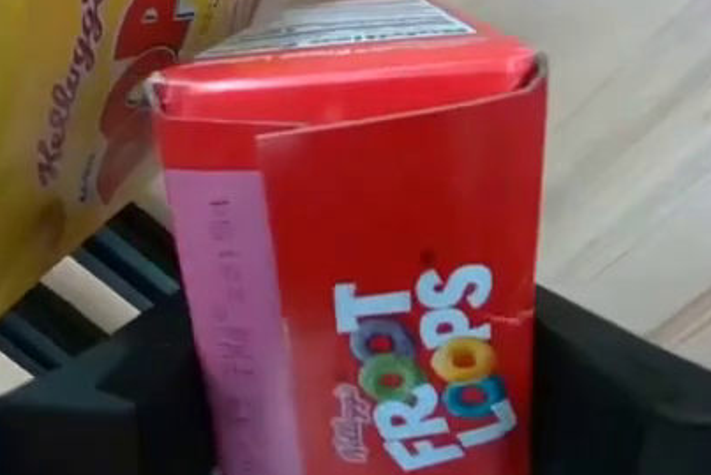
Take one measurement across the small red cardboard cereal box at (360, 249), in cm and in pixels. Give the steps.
Physical size ≈ 4.1 cm
Endpoints: (179, 249), (537, 249)
Size in the image = 537 - 179 = 358 px
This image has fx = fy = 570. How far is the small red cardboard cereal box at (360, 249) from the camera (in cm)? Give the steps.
Distance = focal length * physical size / size in the image = 570 * 4.1 / 358 = 6.5 cm
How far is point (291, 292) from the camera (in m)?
0.066
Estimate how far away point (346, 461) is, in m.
0.073
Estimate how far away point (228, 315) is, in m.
0.068
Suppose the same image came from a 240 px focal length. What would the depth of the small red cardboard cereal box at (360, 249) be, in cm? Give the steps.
Distance = focal length * physical size / size in the image = 240 * 4.1 / 358 = 2.7 cm
